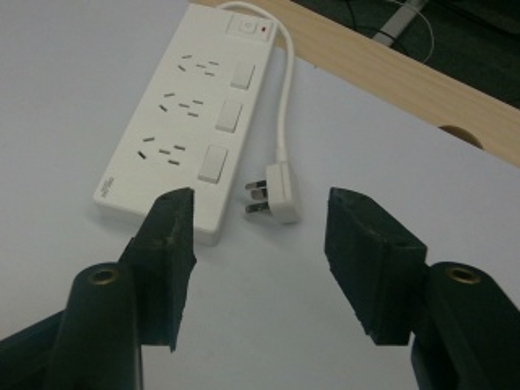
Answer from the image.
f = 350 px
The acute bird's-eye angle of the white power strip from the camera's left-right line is 78°.
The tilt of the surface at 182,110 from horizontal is 2°.
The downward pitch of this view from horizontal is 61°.
